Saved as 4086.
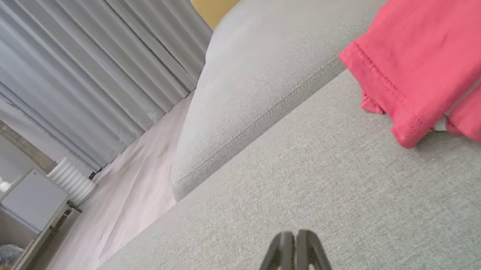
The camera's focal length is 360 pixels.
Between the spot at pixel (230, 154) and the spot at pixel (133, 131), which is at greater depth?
Farther: the spot at pixel (133, 131)
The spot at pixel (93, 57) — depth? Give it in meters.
Somewhere near 3.82 metres.
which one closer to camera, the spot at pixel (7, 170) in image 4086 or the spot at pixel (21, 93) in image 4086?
The nearer one is the spot at pixel (7, 170) in image 4086.
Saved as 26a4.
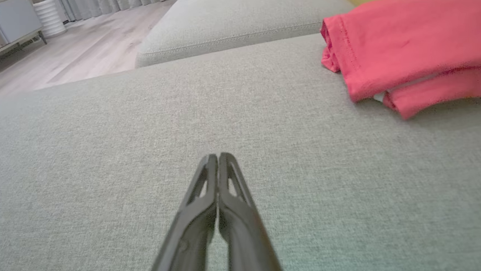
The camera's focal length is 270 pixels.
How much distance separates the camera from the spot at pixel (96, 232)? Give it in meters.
0.17 metres, roughly.
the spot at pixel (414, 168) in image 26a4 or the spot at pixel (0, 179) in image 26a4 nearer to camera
Closer: the spot at pixel (414, 168) in image 26a4
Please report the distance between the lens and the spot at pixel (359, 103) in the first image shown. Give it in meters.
Estimated at 0.31 metres.
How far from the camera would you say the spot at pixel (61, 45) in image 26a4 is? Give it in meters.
2.45 metres.
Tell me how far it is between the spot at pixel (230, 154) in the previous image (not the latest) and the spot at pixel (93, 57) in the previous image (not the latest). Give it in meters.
Best guess: 3.51 metres.
